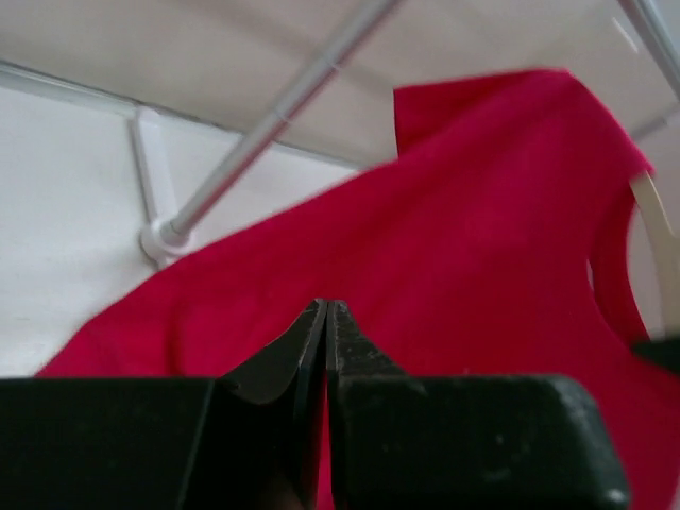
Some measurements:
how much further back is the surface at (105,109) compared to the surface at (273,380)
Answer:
45.6 cm.
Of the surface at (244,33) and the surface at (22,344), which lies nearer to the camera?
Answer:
The surface at (22,344).
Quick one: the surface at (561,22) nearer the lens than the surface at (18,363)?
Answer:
No.
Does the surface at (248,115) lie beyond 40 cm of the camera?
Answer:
Yes.
